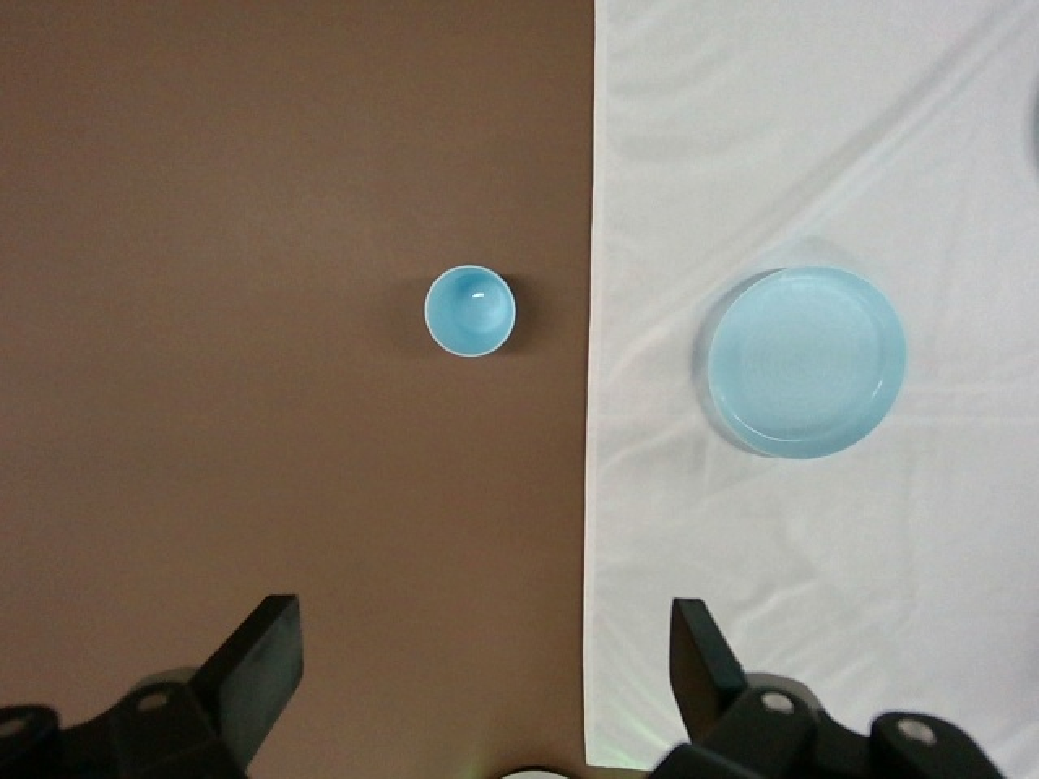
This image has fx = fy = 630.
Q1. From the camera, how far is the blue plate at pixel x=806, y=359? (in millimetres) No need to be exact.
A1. 597 mm.

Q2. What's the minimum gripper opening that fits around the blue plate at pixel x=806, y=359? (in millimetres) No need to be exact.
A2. 197 mm.

